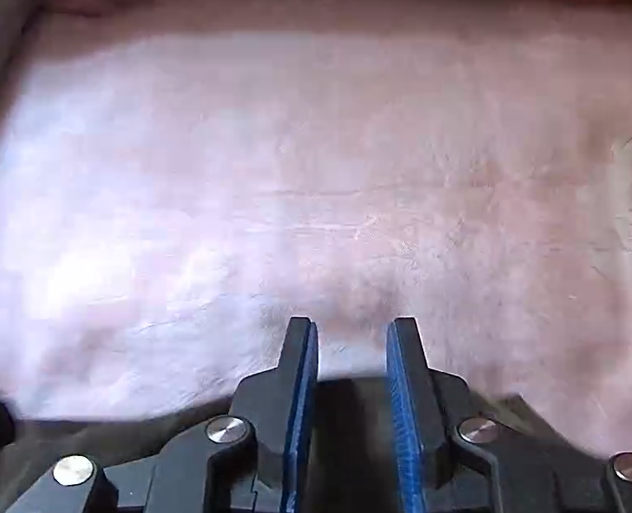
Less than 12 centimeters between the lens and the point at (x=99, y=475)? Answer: Yes
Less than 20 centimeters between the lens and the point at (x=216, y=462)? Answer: Yes
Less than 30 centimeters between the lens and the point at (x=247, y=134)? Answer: Yes
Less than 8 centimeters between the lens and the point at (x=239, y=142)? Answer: No
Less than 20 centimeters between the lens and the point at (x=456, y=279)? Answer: Yes
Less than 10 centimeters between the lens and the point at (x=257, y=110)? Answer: No
